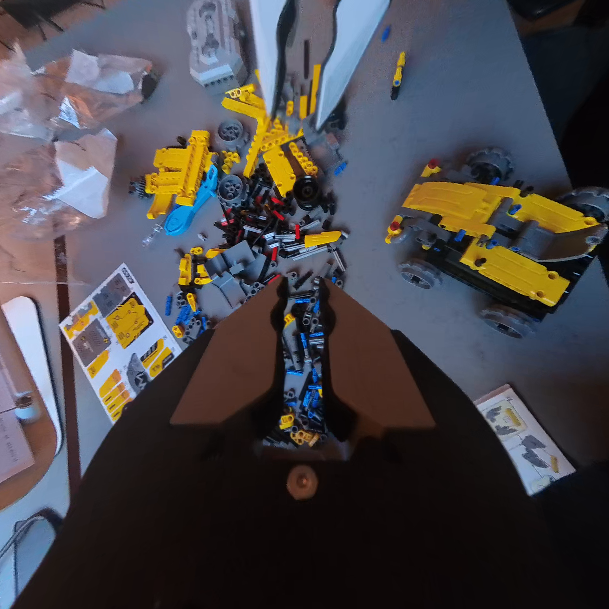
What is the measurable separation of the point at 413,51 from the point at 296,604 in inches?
16.16

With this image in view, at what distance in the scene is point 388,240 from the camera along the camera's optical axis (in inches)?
9.69

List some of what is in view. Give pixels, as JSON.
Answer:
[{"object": "bench", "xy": [438, 355]}]

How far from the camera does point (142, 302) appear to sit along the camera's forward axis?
319mm

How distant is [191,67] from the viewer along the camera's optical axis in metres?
0.293

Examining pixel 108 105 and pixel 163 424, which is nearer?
pixel 163 424

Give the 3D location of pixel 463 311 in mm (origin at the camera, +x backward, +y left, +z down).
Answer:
(-241, -150, 7)

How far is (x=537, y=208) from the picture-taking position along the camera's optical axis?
0.200 meters

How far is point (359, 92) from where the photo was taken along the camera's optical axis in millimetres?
283

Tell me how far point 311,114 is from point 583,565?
1.441 feet

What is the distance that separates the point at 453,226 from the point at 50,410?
50.5 cm

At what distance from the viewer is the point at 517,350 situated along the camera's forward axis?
228 millimetres

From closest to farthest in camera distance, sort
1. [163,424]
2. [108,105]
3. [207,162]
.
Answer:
[163,424]
[207,162]
[108,105]

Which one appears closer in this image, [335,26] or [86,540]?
[86,540]

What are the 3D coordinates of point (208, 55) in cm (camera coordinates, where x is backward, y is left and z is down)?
(-28.5, 10.7, -27.8)

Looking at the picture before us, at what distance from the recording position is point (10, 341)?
0.883 ft

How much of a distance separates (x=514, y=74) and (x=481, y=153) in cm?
11.3

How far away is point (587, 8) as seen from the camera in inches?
12.98
